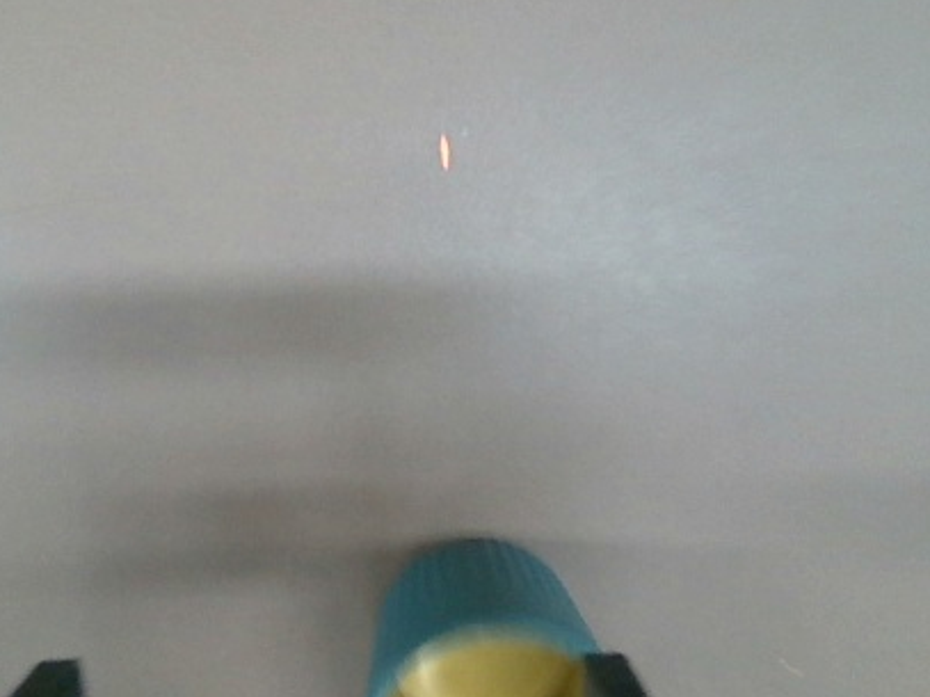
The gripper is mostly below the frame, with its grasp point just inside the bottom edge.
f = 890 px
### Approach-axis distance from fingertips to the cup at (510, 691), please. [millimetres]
158

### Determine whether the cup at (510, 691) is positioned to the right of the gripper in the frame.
Yes.

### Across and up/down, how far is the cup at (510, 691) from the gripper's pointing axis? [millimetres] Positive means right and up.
57, -86

